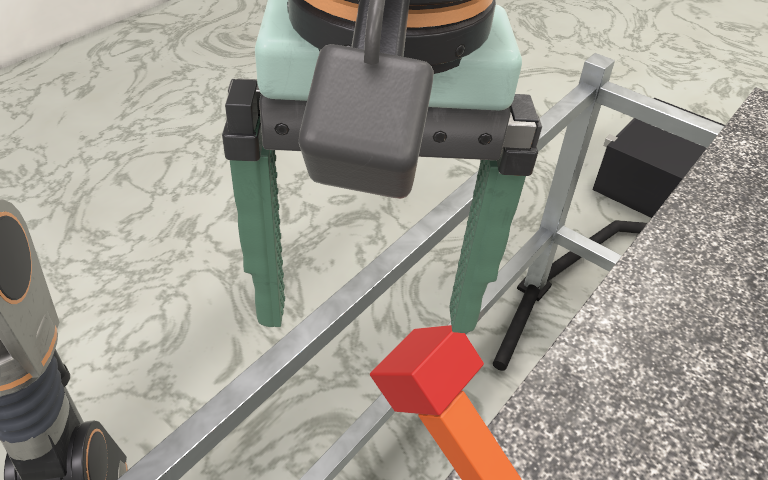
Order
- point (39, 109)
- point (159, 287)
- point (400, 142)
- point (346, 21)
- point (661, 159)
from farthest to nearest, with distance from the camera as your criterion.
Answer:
1. point (39, 109)
2. point (661, 159)
3. point (159, 287)
4. point (346, 21)
5. point (400, 142)

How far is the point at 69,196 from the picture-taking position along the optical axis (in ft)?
6.505

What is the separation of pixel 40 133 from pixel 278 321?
7.443ft

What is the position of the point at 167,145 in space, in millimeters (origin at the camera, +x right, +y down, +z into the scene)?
(-743, -324, 2172)

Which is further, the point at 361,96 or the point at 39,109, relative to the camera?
the point at 39,109

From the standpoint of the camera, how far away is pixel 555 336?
1.641m

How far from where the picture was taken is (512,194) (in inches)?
9.48

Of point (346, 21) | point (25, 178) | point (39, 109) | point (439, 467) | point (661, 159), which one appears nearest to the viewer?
point (346, 21)

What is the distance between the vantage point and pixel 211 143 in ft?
7.168

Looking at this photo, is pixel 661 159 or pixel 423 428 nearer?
pixel 423 428

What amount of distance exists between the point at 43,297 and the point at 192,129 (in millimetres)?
1560

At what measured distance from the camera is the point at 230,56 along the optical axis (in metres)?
2.593

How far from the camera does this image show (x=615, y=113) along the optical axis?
235.6 cm

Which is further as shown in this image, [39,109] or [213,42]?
[213,42]

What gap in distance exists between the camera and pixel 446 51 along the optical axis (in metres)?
0.179

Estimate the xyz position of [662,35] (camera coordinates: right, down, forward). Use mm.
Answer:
(1225, -899, 2783)

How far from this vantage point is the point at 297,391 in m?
1.515

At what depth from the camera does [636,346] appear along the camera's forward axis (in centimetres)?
75.2

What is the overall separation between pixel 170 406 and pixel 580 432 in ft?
3.578

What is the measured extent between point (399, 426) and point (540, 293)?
551 millimetres

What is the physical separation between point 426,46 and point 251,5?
298.9cm

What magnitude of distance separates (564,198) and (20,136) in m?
1.845

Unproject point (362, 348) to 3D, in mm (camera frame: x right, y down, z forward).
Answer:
(-54, 275, 1604)
